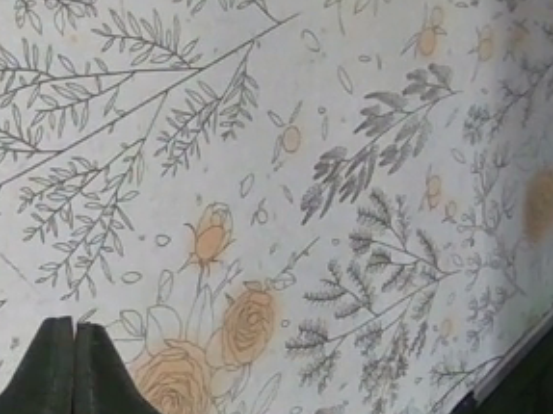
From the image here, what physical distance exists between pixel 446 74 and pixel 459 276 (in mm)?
92

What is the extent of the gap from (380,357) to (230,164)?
128 millimetres

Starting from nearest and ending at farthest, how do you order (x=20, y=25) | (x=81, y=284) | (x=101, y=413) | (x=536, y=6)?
(x=101, y=413), (x=20, y=25), (x=81, y=284), (x=536, y=6)

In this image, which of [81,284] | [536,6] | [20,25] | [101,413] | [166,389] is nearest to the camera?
[101,413]

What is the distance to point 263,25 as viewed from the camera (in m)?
0.270

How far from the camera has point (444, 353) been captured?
1.298ft

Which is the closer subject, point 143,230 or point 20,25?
point 20,25

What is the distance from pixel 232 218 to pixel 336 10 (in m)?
0.084

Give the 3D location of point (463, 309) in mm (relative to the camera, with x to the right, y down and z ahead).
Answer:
(82, 47, 404)

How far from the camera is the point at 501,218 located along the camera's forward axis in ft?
1.379

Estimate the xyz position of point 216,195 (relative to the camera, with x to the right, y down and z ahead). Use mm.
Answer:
(-20, -4, 263)

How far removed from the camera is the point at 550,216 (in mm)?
464

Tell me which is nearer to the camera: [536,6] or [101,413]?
[101,413]

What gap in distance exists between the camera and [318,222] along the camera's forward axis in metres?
0.306

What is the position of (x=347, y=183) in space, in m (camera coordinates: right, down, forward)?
(0.024, -0.008, 0.317)

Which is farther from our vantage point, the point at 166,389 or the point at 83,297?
the point at 166,389

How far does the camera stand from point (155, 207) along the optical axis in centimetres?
24.3

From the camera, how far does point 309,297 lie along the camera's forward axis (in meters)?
0.309

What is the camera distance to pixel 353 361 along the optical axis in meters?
0.338

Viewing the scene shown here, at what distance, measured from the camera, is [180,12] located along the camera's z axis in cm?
24.1

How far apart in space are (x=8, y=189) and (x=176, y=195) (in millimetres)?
60

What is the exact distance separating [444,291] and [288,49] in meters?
0.155

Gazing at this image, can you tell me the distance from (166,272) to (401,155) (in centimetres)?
13.0
